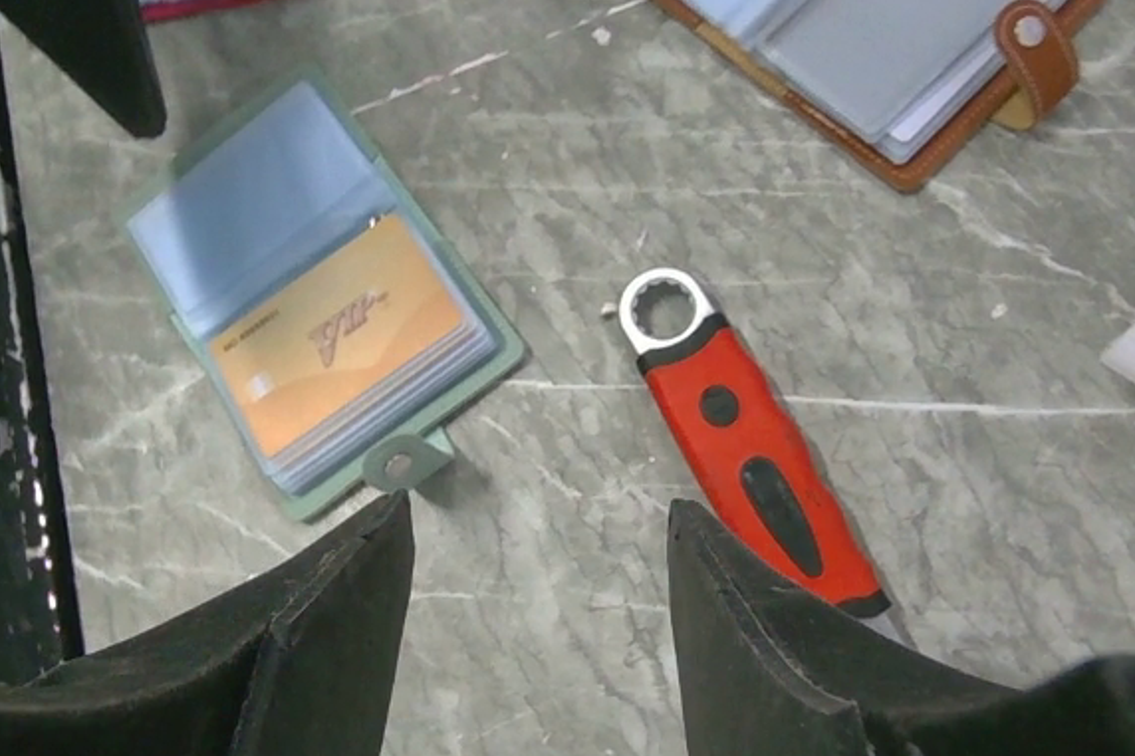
### What is the longest dimension of the card seen at (356, 318)?
87 millimeters

### What depth would a depth sensor at the camera report for the red-handled adjustable wrench?
278 millimeters

### At what distance from the camera does the card seen at (356, 318) appear?
308 millimeters

